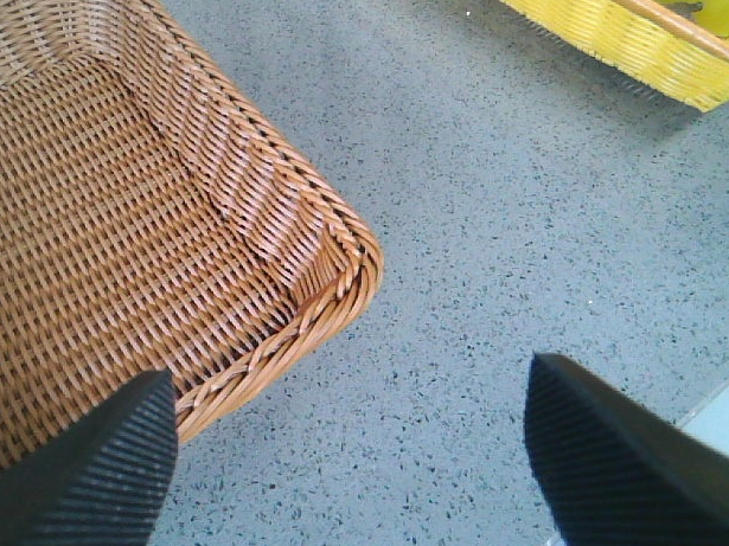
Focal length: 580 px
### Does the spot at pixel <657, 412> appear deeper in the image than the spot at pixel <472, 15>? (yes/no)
no

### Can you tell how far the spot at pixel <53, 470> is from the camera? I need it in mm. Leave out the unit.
75

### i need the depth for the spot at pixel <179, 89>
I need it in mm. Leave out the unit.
340

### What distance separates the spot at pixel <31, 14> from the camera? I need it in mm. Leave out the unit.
387

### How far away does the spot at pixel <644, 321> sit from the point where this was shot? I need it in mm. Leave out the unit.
309

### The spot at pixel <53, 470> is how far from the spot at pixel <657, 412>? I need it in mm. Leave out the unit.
281

